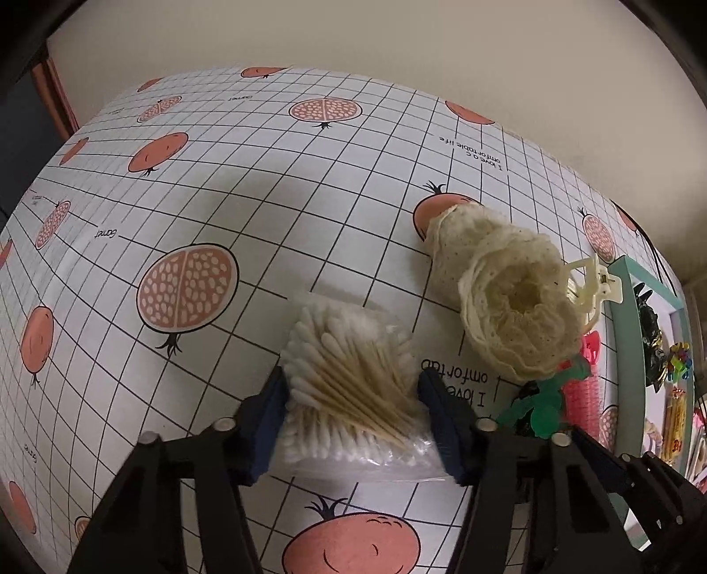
Estimate how far from the lens the surface at (270, 476) is. Report lengths in cm. Answer in JSON.
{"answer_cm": 10.7}
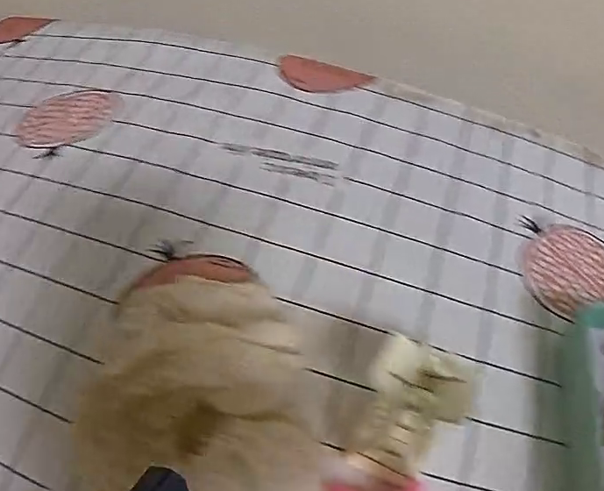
Estimate how far from the lens the surface at (572, 338) is. Report lengths in cm. Answer in JSON.
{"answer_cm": 21.4}
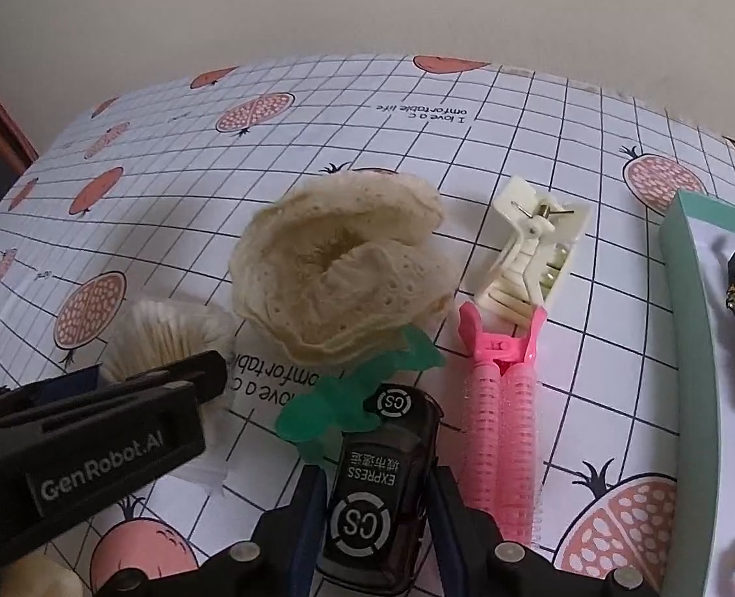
Estimate how far from the lens the surface at (489, 500) is. Report lengths in cm. Answer in JSON.
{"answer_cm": 10.2}
